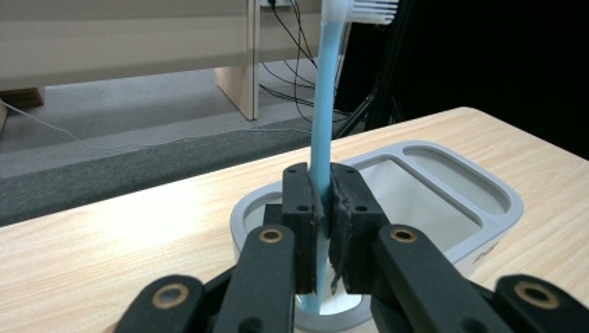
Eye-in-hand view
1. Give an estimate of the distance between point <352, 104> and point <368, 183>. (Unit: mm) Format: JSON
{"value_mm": 1348}
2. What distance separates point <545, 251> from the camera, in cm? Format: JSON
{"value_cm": 28.1}
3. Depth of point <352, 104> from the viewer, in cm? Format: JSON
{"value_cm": 148.5}
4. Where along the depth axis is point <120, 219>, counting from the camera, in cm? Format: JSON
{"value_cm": 26.9}
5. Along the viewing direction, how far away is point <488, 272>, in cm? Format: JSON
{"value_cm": 25.7}
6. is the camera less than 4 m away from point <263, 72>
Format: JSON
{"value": true}
